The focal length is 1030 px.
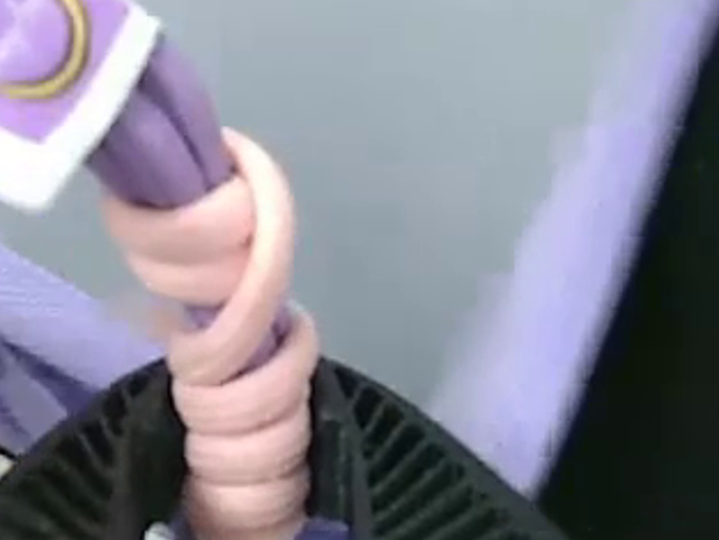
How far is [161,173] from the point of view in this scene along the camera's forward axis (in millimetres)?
100

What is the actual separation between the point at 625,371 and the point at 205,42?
0.123m

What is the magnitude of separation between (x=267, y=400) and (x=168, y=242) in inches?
0.84

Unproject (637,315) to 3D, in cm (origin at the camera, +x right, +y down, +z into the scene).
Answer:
(6.3, 1.1, 23.7)

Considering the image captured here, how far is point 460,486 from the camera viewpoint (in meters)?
0.103

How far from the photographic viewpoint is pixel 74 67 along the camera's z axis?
0.294ft

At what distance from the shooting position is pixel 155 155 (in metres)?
0.099

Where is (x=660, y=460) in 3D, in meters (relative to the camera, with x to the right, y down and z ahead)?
(0.065, 0.041, 0.224)

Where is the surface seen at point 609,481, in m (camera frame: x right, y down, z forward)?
(0.053, 0.045, 0.221)

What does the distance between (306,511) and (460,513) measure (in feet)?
0.097

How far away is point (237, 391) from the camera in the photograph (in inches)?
4.44

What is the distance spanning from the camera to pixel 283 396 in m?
0.115

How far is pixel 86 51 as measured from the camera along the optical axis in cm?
9.1

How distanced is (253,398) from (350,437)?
11 millimetres

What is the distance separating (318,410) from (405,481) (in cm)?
1.7

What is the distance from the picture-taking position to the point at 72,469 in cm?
10.4

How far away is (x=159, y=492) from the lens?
0.376ft

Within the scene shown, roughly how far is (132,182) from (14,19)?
1.9cm
